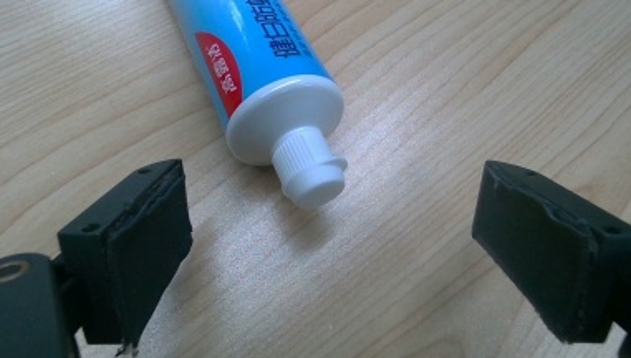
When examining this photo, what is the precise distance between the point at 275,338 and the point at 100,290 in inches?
2.17

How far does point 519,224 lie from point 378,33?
110 millimetres

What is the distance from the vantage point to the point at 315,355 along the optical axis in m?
0.10

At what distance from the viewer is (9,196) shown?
114mm

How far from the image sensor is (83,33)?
5.73 inches

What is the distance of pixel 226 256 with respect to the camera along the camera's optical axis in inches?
4.42

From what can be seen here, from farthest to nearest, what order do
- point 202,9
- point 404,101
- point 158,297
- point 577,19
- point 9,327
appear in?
point 577,19 > point 404,101 > point 202,9 > point 158,297 > point 9,327

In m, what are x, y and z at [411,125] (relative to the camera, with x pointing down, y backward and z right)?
(-0.021, -0.140, 0.037)

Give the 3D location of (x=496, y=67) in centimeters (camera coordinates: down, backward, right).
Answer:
(-4.9, -15.8, 7.9)

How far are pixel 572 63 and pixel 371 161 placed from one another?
0.11 metres

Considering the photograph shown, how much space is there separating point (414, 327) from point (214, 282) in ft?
0.20

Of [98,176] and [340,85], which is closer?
[98,176]

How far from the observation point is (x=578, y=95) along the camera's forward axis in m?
0.15

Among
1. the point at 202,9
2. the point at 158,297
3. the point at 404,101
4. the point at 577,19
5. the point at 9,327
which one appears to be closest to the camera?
the point at 9,327

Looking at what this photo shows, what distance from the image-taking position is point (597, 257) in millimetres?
63

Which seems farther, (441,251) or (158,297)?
(441,251)

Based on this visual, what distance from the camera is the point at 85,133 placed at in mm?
126

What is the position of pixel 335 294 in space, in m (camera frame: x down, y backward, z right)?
(0.035, -0.110, 0.006)

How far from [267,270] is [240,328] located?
1.8 centimetres

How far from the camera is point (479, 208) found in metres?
0.10

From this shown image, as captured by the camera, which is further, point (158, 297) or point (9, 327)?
point (158, 297)

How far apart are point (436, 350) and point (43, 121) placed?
15.2 cm

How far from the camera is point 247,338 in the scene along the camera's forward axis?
102 mm
